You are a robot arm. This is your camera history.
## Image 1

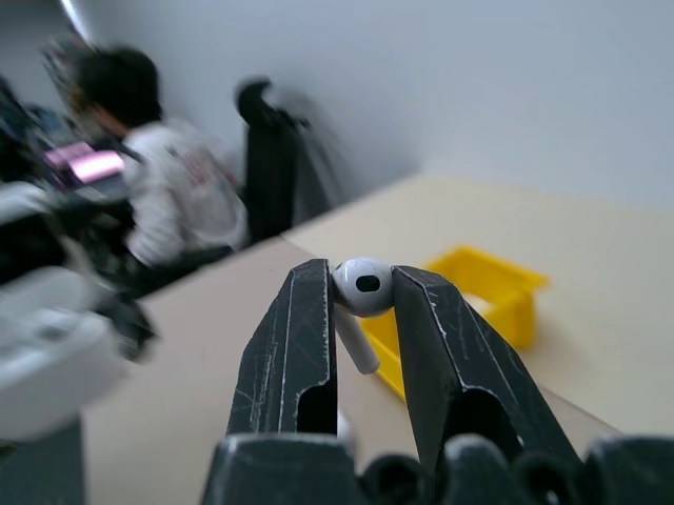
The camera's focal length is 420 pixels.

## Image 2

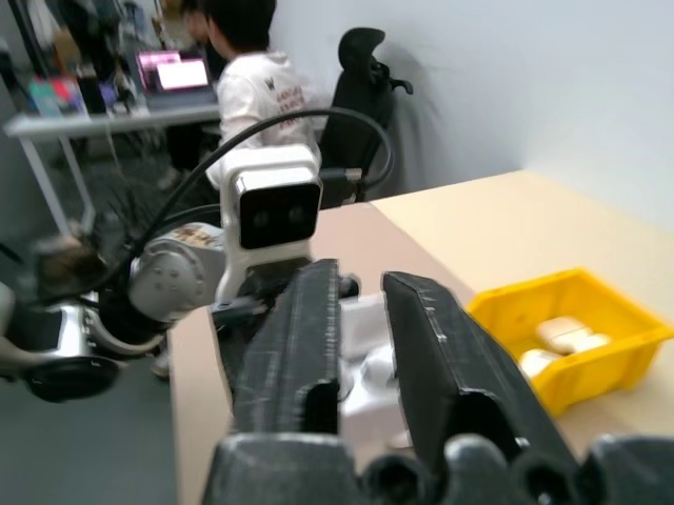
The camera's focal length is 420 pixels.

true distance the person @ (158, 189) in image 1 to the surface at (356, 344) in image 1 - 100.2cm.
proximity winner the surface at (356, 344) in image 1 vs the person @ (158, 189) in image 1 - The surface at (356, 344) in image 1.
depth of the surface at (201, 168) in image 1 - 108.6cm.
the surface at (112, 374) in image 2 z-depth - 33.9cm.
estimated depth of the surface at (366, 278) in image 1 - 9.9cm.
